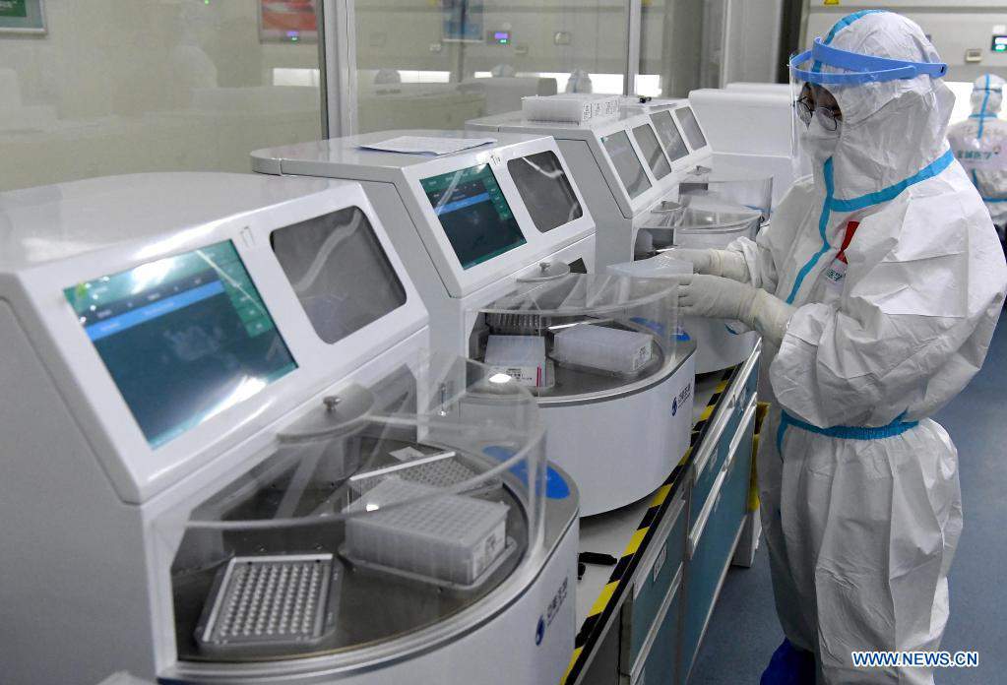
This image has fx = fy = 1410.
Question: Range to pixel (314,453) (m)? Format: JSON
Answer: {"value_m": 1.598}

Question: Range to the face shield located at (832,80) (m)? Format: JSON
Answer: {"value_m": 2.277}

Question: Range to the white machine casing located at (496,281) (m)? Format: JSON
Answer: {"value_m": 2.075}

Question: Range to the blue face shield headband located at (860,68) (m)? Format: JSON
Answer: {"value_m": 2.252}

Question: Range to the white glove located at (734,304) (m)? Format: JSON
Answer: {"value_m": 2.448}

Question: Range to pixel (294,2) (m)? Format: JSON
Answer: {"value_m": 2.436}

